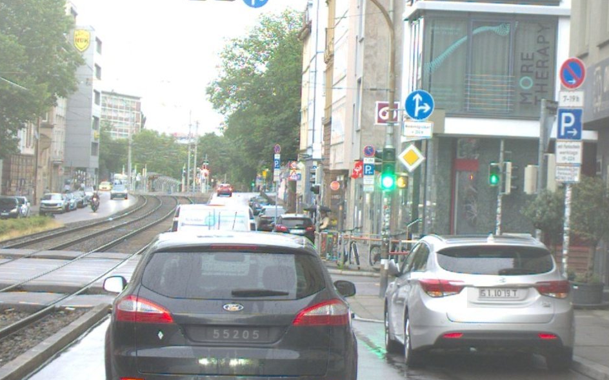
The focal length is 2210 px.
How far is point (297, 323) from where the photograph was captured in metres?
14.7

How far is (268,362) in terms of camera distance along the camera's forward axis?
14.6 meters

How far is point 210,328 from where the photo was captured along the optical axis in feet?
48.2

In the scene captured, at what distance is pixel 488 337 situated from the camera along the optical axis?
76.9ft

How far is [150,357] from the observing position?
14715mm

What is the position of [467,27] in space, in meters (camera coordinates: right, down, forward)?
(4.52, -4.48, 61.56)

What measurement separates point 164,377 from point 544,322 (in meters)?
9.42

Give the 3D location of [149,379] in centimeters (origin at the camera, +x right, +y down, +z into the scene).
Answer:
(-103, 126, 1471)

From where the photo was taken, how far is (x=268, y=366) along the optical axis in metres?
14.6

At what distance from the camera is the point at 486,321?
23.4 meters

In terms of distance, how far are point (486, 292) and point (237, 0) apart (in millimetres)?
20998

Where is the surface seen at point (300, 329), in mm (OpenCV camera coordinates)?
(-24, 925, 14732)

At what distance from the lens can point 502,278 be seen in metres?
23.5

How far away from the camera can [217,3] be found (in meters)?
43.5
